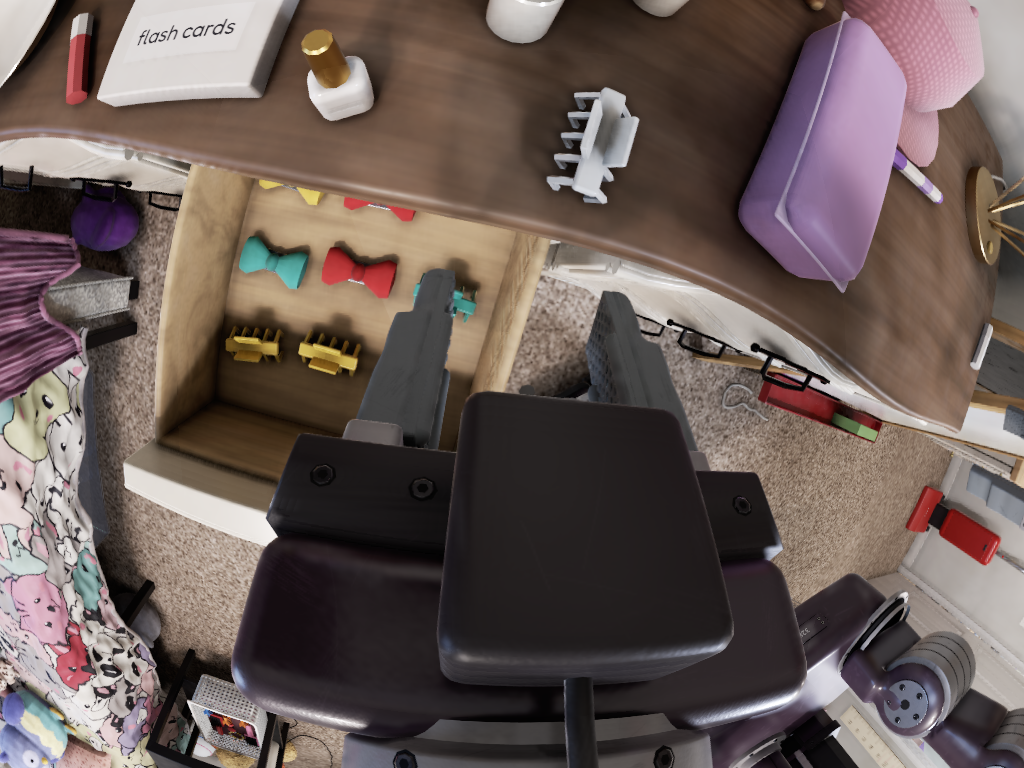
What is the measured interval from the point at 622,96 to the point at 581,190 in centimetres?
5.4

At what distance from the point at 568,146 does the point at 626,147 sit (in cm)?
3.8

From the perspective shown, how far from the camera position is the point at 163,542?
1000 millimetres

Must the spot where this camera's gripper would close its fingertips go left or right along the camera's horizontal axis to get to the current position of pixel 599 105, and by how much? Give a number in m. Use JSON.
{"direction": "right", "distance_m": 0.033}

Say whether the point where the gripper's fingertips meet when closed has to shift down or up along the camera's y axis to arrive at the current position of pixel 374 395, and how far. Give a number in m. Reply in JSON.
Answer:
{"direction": "down", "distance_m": 0.030}

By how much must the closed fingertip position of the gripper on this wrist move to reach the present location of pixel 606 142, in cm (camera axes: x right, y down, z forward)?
(3.8, -8.2, 1.2)

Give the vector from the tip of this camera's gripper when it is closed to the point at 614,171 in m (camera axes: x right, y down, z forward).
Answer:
(0.048, -0.083, 0.041)

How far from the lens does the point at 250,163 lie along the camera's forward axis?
0.165 meters

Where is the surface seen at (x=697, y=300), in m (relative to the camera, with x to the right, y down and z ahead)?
(0.198, -0.089, 0.419)

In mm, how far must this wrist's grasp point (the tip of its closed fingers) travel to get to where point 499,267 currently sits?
244

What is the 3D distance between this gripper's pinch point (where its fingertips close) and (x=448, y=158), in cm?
9.2

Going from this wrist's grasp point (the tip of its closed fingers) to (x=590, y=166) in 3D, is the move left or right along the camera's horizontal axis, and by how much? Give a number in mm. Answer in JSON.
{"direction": "right", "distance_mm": 30}

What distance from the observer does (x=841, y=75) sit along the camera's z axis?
0.473ft

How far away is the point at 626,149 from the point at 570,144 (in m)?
0.037

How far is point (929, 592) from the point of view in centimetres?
161.3

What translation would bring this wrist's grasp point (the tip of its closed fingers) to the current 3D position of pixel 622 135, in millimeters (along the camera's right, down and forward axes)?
(44, -83, 6)

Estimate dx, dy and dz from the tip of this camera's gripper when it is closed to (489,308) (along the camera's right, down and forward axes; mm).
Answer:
(-26, -44, 238)

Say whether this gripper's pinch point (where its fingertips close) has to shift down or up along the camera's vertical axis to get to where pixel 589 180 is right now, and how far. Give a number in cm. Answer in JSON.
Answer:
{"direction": "up", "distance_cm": 6.3}

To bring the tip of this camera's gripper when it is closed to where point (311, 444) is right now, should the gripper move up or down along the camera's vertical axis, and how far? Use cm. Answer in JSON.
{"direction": "down", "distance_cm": 3.8}

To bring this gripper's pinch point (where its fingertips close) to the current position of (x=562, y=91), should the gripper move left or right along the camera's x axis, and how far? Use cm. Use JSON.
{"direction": "right", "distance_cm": 2.1}
